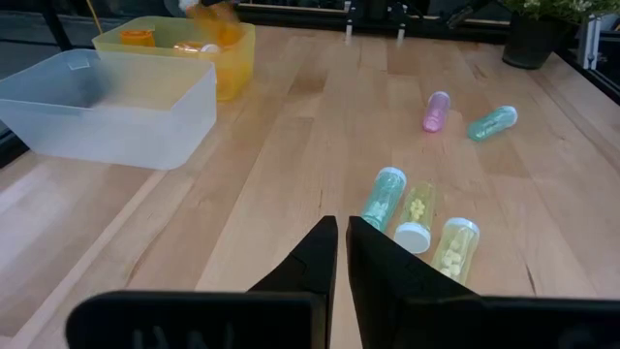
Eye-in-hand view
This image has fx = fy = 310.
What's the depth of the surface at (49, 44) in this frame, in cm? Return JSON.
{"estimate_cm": 249}
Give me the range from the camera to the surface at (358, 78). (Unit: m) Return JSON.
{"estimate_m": 0.51}
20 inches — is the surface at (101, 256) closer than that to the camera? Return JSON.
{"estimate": true}
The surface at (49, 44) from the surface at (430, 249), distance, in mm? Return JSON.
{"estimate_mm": 3339}
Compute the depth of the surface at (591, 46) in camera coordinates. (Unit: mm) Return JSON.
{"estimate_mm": 578}
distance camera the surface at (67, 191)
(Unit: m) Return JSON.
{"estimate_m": 0.29}
